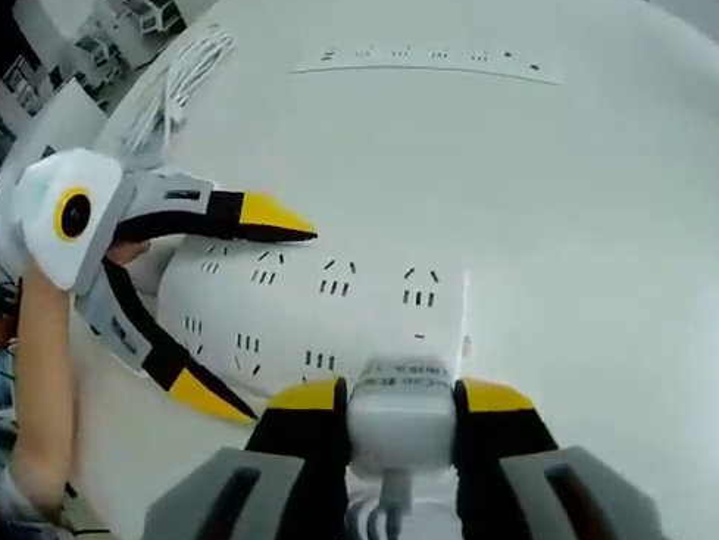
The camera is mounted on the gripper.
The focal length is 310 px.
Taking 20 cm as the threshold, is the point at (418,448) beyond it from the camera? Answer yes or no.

no

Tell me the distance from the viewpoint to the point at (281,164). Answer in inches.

roughly 9.8 in

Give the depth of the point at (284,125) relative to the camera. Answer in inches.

roughly 10.5 in

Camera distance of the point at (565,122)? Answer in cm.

roughly 21.0 cm

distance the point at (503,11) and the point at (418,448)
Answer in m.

roughly 0.503 m

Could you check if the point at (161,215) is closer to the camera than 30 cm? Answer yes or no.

yes

